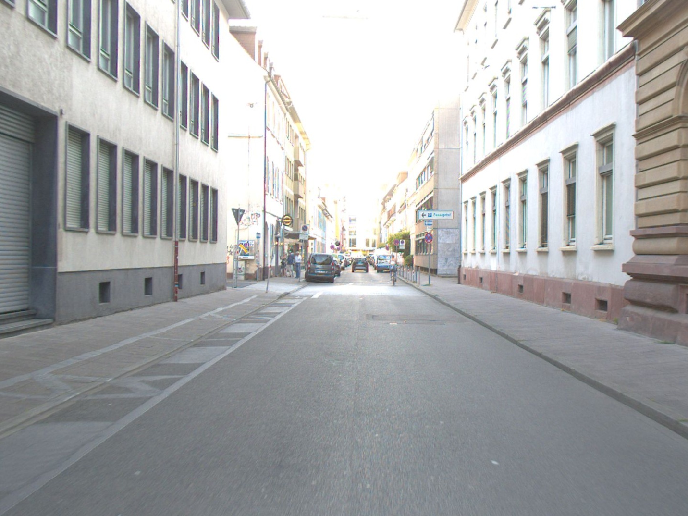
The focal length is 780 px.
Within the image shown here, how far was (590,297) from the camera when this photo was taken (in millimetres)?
18952

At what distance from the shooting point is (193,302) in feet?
84.0

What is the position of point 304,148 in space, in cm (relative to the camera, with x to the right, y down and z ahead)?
(-399, -1065, 7944)

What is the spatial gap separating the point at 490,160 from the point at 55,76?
73.8 ft

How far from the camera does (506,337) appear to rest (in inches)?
631

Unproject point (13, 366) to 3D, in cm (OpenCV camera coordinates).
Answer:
(-447, 141, 1082)

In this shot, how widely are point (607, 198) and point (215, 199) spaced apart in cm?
1743

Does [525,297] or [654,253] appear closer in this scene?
[654,253]

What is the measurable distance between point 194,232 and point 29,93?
14097 mm

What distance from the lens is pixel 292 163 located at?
2516 inches

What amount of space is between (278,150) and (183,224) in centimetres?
2867

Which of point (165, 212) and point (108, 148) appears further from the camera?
point (165, 212)

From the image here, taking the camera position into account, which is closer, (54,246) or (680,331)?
(680,331)

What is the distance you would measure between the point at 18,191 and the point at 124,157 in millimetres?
4935

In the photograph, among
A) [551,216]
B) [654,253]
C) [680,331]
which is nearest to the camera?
[680,331]

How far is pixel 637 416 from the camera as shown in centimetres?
780

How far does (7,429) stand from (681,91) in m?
11.6

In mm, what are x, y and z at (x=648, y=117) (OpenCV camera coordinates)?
(5898, -2594, 14703)

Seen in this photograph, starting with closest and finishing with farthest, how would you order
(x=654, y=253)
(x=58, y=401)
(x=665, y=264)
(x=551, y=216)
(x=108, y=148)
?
(x=58, y=401) < (x=665, y=264) < (x=654, y=253) < (x=108, y=148) < (x=551, y=216)

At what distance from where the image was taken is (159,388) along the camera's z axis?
944cm

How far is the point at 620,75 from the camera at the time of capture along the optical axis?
16878mm

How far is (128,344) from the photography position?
46.2 ft

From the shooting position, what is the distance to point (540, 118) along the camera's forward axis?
956 inches
